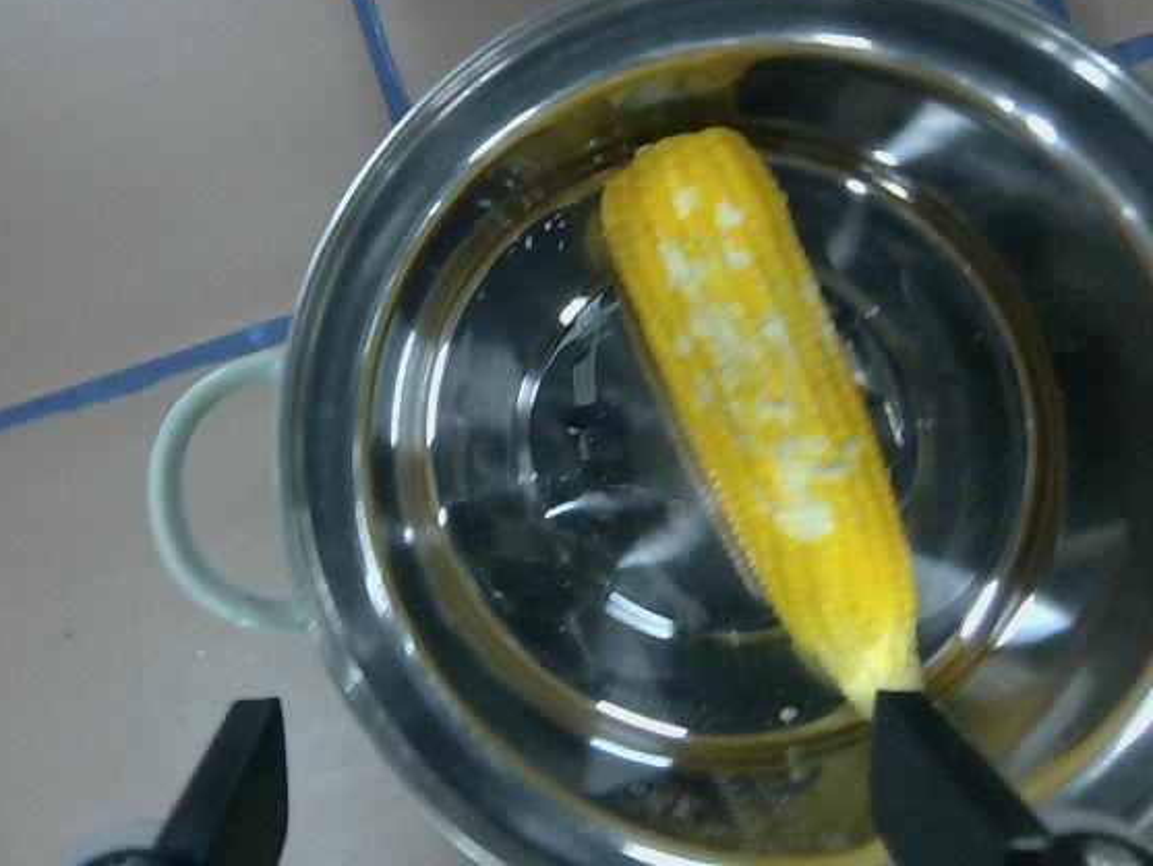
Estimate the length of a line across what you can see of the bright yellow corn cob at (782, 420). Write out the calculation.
Actual span ~ 4.7 cm
Edges: (695, 455), (856, 391)
Apparent span = sqrt((856 - 695)**2 + (455 - 391)**2) = 173 px
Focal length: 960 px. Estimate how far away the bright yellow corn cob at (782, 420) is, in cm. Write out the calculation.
Distance = focal length * actual span / apparent span = 960 * 4.7 / 173 = 26.1 cm
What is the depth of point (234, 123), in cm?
36.4
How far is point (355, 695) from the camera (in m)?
0.221
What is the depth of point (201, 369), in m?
0.360
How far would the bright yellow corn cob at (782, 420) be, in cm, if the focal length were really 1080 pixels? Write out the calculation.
Distance = focal length * actual span / apparent span = 1080 * 4.7 / 173 = 29.3 cm
